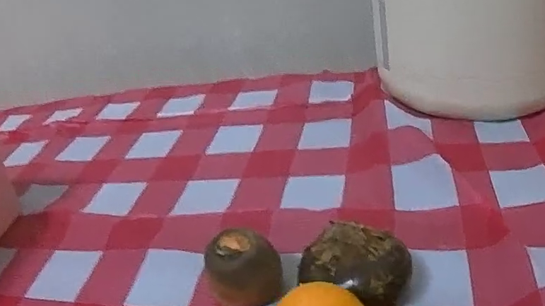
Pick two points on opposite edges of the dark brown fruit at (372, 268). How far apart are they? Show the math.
Real size: about 3.8 cm
Edges: (310, 244), (408, 282)
Size in the image = sqrt((408 - 310)^2 + (282 - 244)^2) = 105 px
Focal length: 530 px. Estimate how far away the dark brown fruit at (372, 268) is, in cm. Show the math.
Depth = focal length * real size / size in the image = 530 * 3.8 / 105 = 19.2 cm
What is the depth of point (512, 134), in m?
0.29
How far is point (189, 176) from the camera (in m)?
0.29
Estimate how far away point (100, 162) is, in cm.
31.7
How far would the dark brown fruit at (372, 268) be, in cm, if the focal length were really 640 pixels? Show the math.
Depth = focal length * real size / size in the image = 640 * 3.8 / 105 = 23.2 cm
